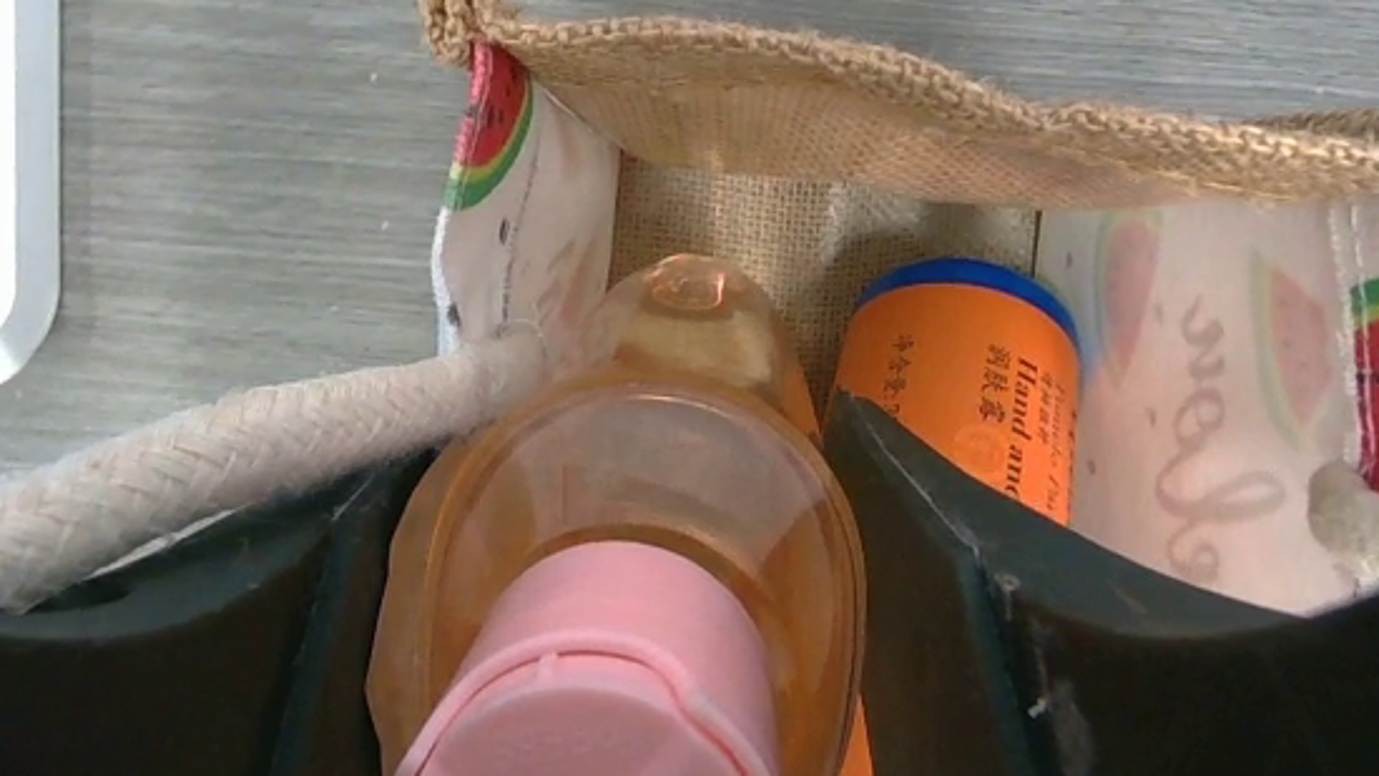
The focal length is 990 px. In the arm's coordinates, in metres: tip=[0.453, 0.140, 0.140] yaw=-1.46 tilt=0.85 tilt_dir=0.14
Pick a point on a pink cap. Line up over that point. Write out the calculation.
Pink cap: at (599, 752)
Going straight down, the gripper lands at: (645, 415)
Error right in the picture ≈ -0.001 m
Error up in the picture ≈ -0.018 m
Picture right, in the arm's axes = (cos(yaw), sin(yaw)) = (cos(-1.46), sin(-1.46)) = (0.111, -0.994)
Picture up, in the arm's axes = (-sin(yaw), cos(yaw)) = (0.994, 0.111)
Move = error right × picture right + error up × picture up = -0.001 × (0.111, -0.994) + (-0.018) × (0.994, 0.111) = (-0.018, -0.001) m
Goal = tip + move = (0.453, 0.140) + (-0.018, -0.001) = (0.435, 0.139) m
Length of the move = √((-0.018)² + (-0.001)²) = 0.018 m
Lined up before moving (within 0.02 m)? 0.018 < 0.02, so yes
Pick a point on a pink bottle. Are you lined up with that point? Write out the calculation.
Pink bottle: at (619, 649)
Going straight down, the gripper lands at: (645, 415)
Error right in the picture ≈ 0.001 m
Error up in the picture ≈ -0.010 m
Picture right, in the arm's axes = (cos(yaw), sin(yaw)) = (cos(-1.46), sin(-1.46)) = (0.111, -0.994)
Picture up, in the arm's axes = (-sin(yaw), cos(yaw)) = (0.994, 0.111)
Move = error right × picture right + error up × picture up = 0.001 × (0.111, -0.994) + (-0.010) × (0.994, 0.111) = (-0.010, -0.002) m
Goal = tip + move = (0.453, 0.140) + (-0.010, -0.002) = (0.443, 0.138) m
Length of the move = √((-0.010)² + (-0.002)²) = 0.010 m
Lined up (within 0.02 m)? 0.010 < 0.02, so yes
